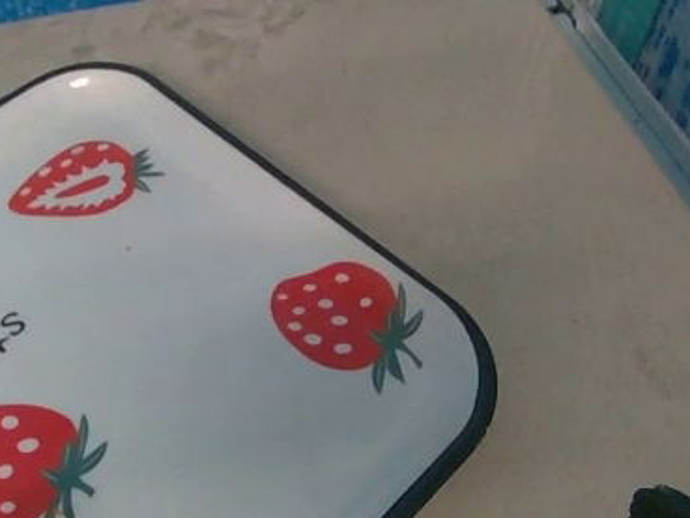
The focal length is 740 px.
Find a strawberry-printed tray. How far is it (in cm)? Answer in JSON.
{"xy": [139, 382], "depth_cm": 28.0}
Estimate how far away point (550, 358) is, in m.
0.284
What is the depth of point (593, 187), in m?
0.332
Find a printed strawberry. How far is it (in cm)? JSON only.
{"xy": [339, 313], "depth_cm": 29.4}
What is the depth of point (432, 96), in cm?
37.1
